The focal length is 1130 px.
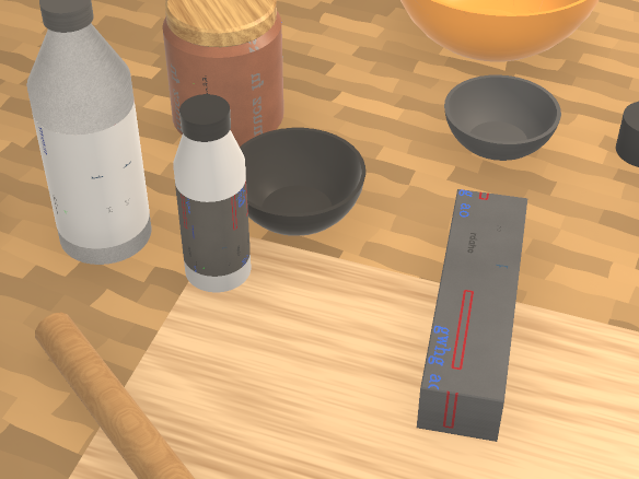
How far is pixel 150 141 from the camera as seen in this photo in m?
0.86

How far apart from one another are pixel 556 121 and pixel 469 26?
0.10 meters

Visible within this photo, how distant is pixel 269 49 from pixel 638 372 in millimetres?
335

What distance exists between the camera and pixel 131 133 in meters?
0.71

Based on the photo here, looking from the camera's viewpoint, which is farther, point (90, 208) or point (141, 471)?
point (90, 208)

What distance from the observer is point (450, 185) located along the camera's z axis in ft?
2.70

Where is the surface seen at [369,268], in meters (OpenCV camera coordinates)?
(0.033, 0.019, 0.759)

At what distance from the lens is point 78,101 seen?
0.67 metres

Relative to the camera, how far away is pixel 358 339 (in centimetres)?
71.3

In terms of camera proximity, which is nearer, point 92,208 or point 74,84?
point 74,84

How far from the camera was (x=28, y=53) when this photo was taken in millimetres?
947

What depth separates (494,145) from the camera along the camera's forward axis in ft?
2.65

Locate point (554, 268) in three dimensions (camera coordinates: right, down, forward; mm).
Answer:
(157, 19, 760)

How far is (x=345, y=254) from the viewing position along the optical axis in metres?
0.77

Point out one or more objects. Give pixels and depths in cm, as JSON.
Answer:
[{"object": "bottle", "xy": [211, 196], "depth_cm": 68.5}, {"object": "box", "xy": [474, 317], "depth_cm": 67.6}, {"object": "jar", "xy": [227, 49], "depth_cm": 78.9}]

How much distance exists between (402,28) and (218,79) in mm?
233

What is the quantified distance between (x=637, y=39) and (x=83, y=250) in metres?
0.51

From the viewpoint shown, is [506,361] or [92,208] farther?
[92,208]
